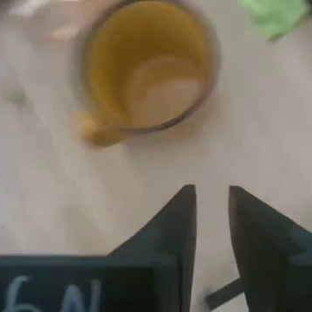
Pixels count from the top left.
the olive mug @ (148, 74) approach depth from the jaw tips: 215 millimetres
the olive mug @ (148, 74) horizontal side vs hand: left
